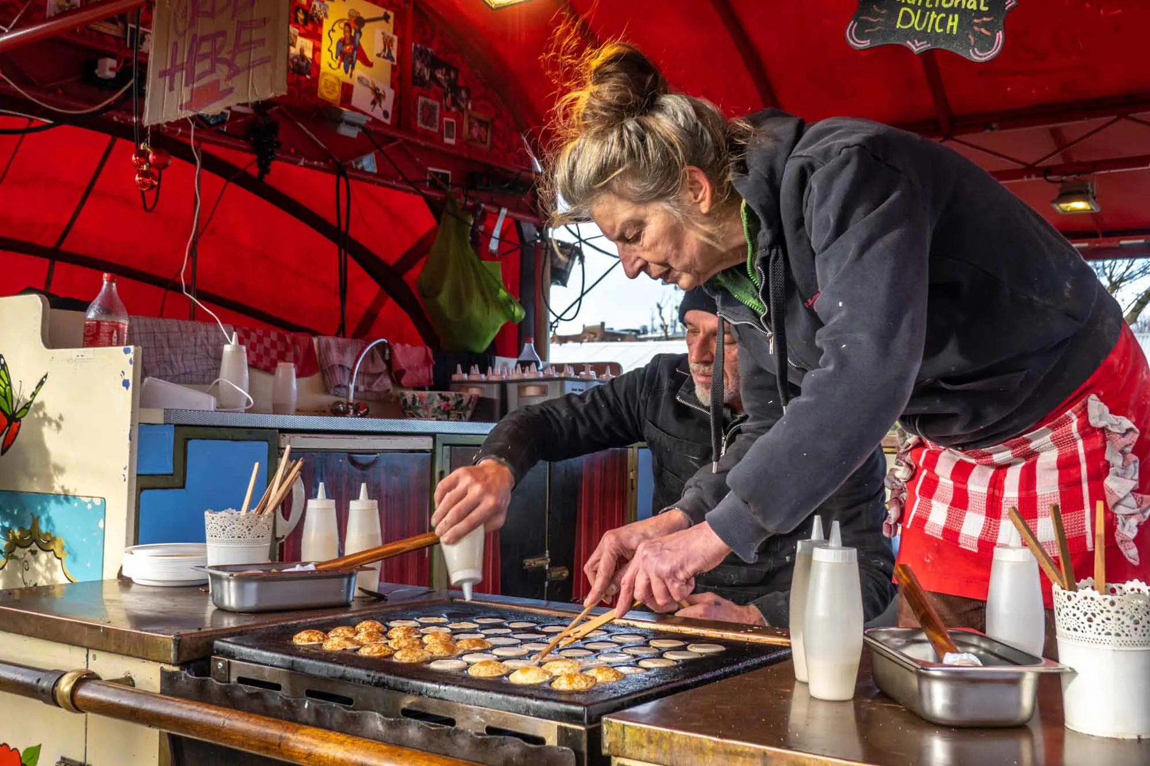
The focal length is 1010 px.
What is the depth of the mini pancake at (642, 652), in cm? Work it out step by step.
Endpoints: (623, 651), (659, 651)
True size ≈ 5.2 cm
Size in the image = 659 − 623 = 36 px
Distance = focal length × true size / size in the image = 1010 × 5.2 / 36 = 145.9 cm
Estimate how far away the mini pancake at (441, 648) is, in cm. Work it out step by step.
Endpoints: (424, 649), (458, 649)
True size ≈ 4.8 cm
Size in the image = 458 − 424 = 34 px
Distance = focal length × true size / size in the image = 1010 × 4.8 / 34 = 142.6 cm
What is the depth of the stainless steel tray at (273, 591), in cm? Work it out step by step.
Endpoints: (209, 591), (356, 582)
True size ≈ 25.3 cm
Size in the image = √((356 − 209)² + (591 − 582)²) = 147 px
Distance = focal length × true size / size in the image = 1010 × 25.3 / 147 = 173.8 cm
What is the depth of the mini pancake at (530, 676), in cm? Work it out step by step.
Endpoints: (508, 677), (551, 674)
True size ≈ 5.4 cm
Size in the image = √((551 − 508)² + (677 − 674)²) = 43 px
Distance = focal length × true size / size in the image = 1010 × 5.4 / 43 = 126.8 cm
